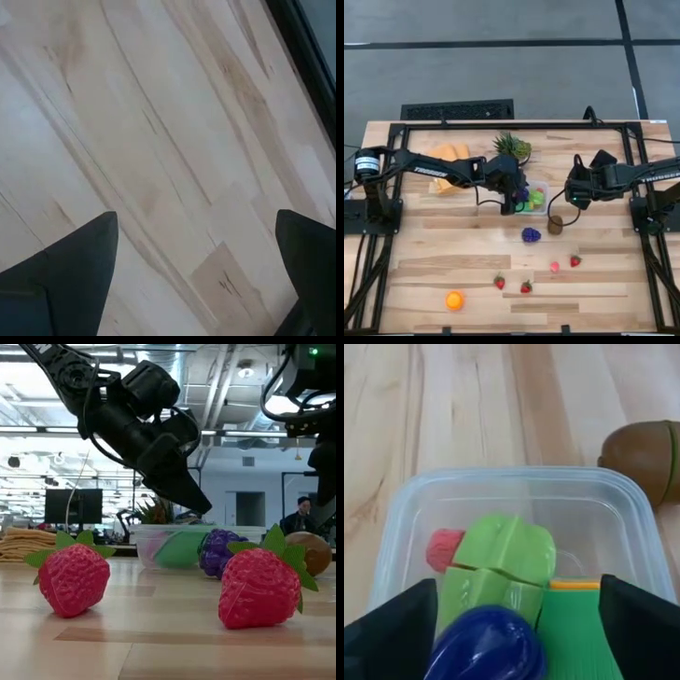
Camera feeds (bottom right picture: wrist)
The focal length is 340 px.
Question: How far the fingers are from the light green vegetable at (502,555)? Use m. Number only.
Answer: 0.045

Question: How far are the pincers' tips from the tupperware at (512,499)? Use m. Number only.
Answer: 0.073

